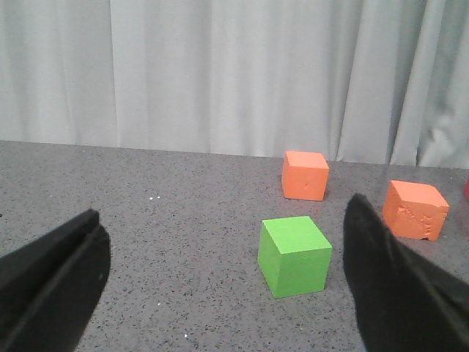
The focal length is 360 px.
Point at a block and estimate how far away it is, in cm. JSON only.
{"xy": [295, 252], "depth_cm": 37.4}
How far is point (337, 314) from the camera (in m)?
0.382
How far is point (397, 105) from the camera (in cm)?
68.9
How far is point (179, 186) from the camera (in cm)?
60.0
